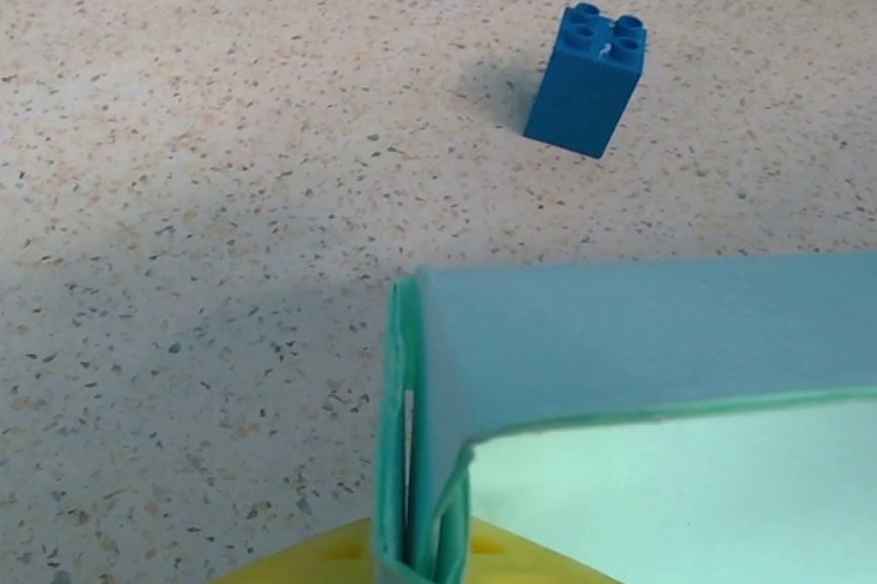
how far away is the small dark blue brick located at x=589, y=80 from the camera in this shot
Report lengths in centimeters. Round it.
Approx. 22 centimeters.
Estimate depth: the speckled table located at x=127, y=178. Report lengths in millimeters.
Approx. 206 millimeters.
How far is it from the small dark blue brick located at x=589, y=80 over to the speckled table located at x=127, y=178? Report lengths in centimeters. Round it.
Approx. 16 centimeters.
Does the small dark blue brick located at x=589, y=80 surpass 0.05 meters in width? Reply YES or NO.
NO.
